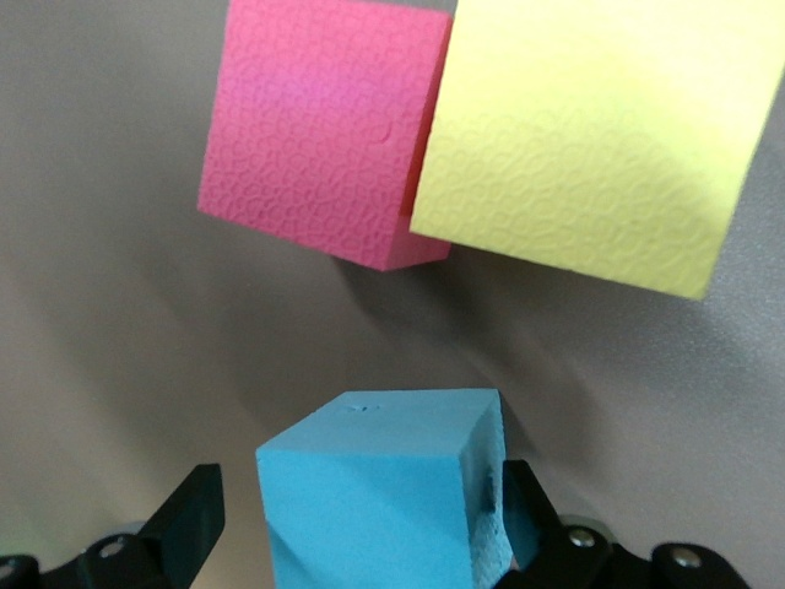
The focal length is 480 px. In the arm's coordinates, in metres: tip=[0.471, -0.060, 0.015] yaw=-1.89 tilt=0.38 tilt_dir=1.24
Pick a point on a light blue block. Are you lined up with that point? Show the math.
Light blue block: pixel (368, 492)
Where the gripper would land: (364, 469)
Offset right in the image ≈ 0.019 m
Offset up in the image ≈ 0.015 m (measured parallel to the ground, though from here the point appears below the landing spot)
Image right, in the arm's axes = (cos(yaw), sin(yaw)) = (cos(-1.89), sin(-1.89)) = (-0.314, -0.949)
Image up, in the arm's axes = (-sin(yaw), cos(yaw)) = (0.949, -0.314)
Move = offset right × image right + offset up × image up = 0.019 × (-0.314, -0.949) + 0.015 × (0.949, -0.314) = (0.008, -0.023) m
New position = tip + move = (0.471, -0.060) + (0.008, -0.023) = (0.479, -0.083) m
Length of the move = √(0.008² + (-0.023)²) = 0.024 m
Lined up (within 0.02 m)? 0.024 ≥ 0.02, so no
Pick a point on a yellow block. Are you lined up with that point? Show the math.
Yellow block: pixel (589, 135)
Where the gripper would land: (364, 469)
Offset right in the image ≈ 0.069 m
Offset up in the image ≈ 0.098 m
Image right, in the arm's axes = (cos(yaw), sin(yaw)) = (cos(-1.89), sin(-1.89)) = (-0.314, -0.949)
Image up, in the arm's axes = (-sin(yaw), cos(yaw)) = (0.949, -0.314)
Move = offset right × image right + offset up × image up = 0.069 × (-0.314, -0.949) + 0.098 × (0.949, -0.314) = (0.071, -0.096) m
New position = tip + move = (0.471, -0.060) + (0.071, -0.096) = (0.542, -0.156) m
Length of the move = √(0.071² + (-0.096)²) = 0.119 m
Lined up (within 0.02 m)? 0.119 ≥ 0.02, so no
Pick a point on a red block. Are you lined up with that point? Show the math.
Red block: pixel (319, 135)
Where the gripper would land: (364, 469)
Offset right in the image ≈ 0.008 m (measured parallel to the ground, though from here the point appears left of the landing spot)
Offset up in the image ≈ 0.104 m
Image right, in the arm's axes = (cos(yaw), sin(yaw)) = (cos(-1.89), sin(-1.89)) = (-0.314, -0.949)
Image up, in the arm's axes = (-sin(yaw), cos(yaw)) = (0.949, -0.314)
Move = offset right × image right + offset up × image up = 0.008 × (-0.314, -0.949) + 0.104 × (0.949, -0.314) = (0.096, -0.040) m
New position = tip + move = (0.471, -0.060) + (0.096, -0.040) = (0.567, -0.100) m
Length of the move = √(0.096² + (-0.040)²) = 0.104 m
Lined up (within 0.02 m)? 0.104 ≥ 0.02, so no
